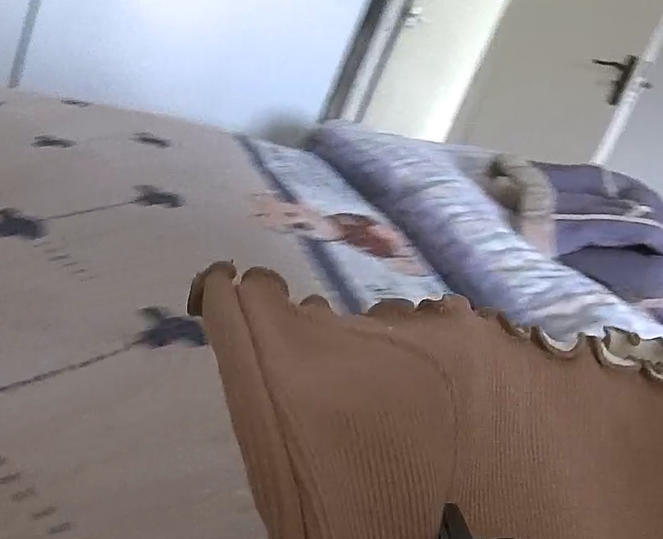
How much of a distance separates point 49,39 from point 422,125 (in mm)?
2307

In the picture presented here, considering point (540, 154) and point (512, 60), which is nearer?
point (540, 154)

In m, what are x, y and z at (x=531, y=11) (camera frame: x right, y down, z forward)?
(0.776, -1.085, 2.274)

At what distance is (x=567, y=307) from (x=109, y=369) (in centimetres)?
47.9

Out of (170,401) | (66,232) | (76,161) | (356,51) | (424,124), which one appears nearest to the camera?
(170,401)

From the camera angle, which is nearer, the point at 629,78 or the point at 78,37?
the point at 78,37

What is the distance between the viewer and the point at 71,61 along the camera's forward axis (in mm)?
1451

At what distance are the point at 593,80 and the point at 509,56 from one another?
0.560 m

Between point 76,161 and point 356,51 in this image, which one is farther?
point 356,51

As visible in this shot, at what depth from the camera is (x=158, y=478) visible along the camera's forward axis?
32.0cm

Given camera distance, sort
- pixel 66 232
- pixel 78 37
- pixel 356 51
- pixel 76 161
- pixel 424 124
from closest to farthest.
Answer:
1. pixel 66 232
2. pixel 76 161
3. pixel 78 37
4. pixel 356 51
5. pixel 424 124

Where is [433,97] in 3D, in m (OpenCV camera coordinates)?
(0.546, -0.974, 3.326)

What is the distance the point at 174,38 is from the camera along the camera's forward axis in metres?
1.512

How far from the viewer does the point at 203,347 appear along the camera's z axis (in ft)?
1.530

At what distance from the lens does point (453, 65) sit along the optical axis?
128.87 inches

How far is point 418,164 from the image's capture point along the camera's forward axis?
3.264ft

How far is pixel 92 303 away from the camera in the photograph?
1.551 feet

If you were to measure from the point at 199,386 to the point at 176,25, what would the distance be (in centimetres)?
134.3

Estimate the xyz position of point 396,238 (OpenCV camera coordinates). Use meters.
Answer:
(0.092, -0.045, 0.882)

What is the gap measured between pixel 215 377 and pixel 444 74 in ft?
10.414

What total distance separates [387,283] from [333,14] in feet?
3.771

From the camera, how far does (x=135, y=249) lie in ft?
1.923

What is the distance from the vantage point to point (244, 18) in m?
1.546
